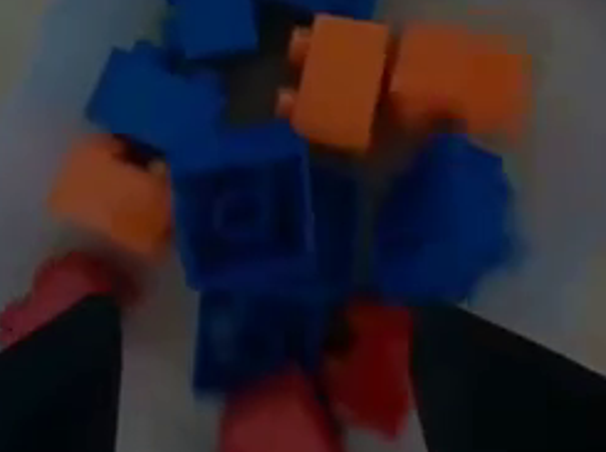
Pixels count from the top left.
Picture this frame reflected across its horizontal center line. On which side of the bigger blue block at <236, 171>, right or left, does the small red block at <369, 369> land?
right
In a y-up frame laid over the photo, is the y component of the offset vector from the small red block at <369, 369> toward the bigger blue block at <236, 171> negative or positive?
positive
